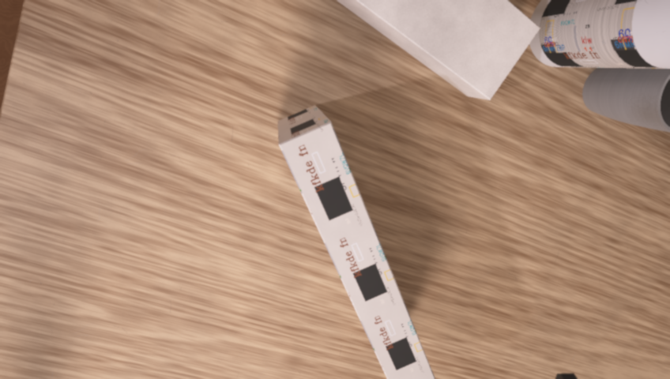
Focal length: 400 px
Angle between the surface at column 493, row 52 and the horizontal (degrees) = 0
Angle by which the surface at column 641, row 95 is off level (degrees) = 89
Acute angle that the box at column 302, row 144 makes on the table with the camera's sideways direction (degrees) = 68
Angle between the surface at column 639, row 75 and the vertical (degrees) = 2
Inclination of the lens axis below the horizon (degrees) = 71
